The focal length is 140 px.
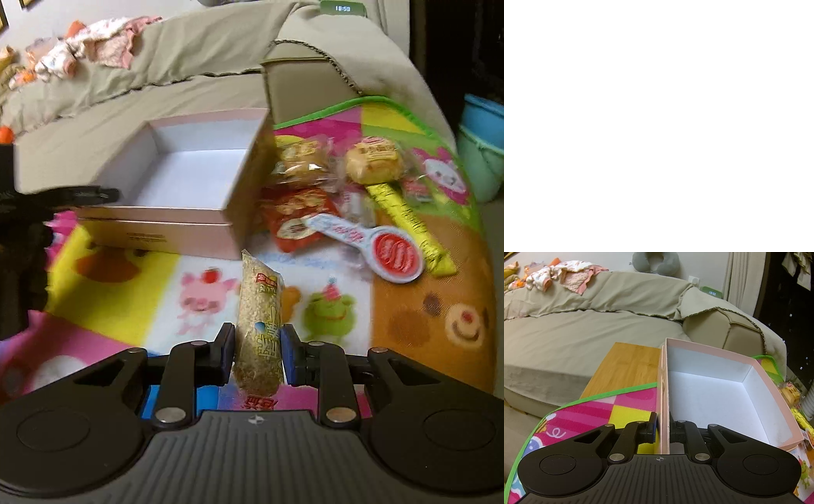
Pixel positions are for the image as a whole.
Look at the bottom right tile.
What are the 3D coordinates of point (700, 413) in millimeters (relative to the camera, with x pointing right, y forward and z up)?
(59, 200, -47)

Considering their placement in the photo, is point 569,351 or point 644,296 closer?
point 569,351

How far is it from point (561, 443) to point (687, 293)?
0.823 metres

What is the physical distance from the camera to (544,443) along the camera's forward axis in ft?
0.384

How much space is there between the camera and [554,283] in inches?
24.14

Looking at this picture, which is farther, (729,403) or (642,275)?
(642,275)

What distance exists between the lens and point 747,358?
23.7 cm

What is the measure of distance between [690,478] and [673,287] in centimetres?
91.4

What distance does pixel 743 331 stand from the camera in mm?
314

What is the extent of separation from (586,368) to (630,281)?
2.122ft

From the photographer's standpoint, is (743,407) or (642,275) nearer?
(743,407)

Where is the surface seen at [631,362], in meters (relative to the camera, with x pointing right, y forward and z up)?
(-0.057, 0.292, 0.037)

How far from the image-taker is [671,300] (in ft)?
2.541

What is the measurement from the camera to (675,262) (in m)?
0.723

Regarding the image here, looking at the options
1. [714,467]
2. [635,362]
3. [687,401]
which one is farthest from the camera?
[635,362]

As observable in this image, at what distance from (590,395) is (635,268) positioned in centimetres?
93.0

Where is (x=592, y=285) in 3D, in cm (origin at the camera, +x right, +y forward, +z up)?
(-41.0, 68.9, 58.7)

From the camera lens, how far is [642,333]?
0.564m

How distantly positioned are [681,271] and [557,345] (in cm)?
95.5

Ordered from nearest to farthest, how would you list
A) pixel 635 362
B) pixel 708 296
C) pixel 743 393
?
1. pixel 743 393
2. pixel 635 362
3. pixel 708 296

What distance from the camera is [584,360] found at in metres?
0.395

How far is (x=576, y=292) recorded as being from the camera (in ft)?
2.265

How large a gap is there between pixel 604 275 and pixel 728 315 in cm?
77.4
